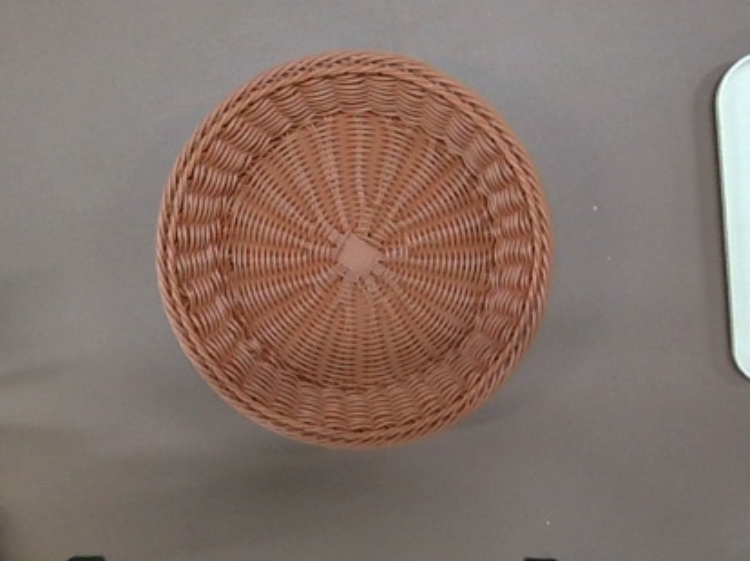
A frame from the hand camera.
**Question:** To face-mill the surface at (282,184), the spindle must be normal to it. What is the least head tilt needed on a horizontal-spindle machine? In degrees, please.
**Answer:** 88°

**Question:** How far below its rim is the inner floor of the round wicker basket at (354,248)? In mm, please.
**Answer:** 45 mm

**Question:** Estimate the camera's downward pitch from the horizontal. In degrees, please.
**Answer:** 83°

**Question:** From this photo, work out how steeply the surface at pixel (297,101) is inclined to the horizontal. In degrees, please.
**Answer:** 60°

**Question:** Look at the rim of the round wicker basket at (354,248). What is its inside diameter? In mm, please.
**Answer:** 273 mm

